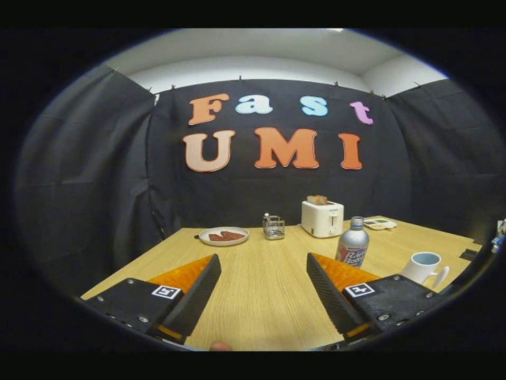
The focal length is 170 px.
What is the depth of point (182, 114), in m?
0.810
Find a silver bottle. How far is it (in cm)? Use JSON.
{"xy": [352, 241], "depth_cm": 28.7}
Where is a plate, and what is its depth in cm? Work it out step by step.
Location: (217, 230)
Edge pixels: (199, 238), (249, 234)
Span in pixels = sqrt((249 - 199)^2 + (238 - 234)^2) = 50 px
True span: about 20.7 cm
Distance = focal length * true span / span in pixels = 170 * 20.7 / 50 = 70.4 cm
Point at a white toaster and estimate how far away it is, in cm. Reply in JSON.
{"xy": [320, 217], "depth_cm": 58.7}
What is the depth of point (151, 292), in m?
0.066
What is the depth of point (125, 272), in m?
0.350
